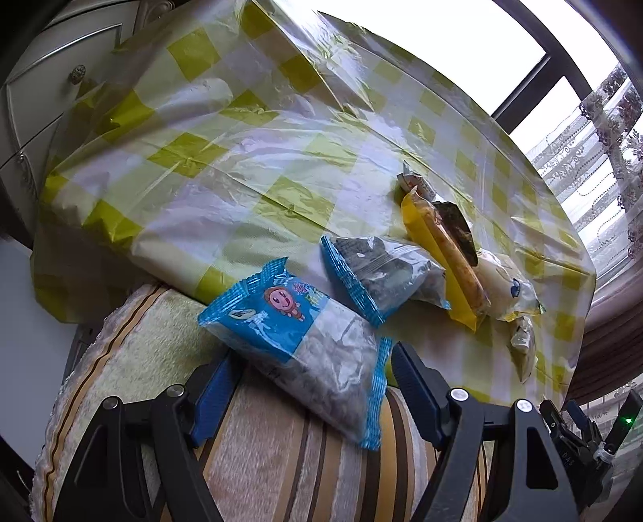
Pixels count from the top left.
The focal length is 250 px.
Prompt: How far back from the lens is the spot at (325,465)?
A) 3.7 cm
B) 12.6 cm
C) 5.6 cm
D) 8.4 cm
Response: D

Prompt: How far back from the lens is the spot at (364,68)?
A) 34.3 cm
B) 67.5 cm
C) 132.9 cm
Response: A

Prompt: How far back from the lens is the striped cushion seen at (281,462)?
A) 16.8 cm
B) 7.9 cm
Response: B

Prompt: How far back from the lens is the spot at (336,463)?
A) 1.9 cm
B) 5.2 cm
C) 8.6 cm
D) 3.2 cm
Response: C

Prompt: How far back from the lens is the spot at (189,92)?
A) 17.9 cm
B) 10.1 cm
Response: A

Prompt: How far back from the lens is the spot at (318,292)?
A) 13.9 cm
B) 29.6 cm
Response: A

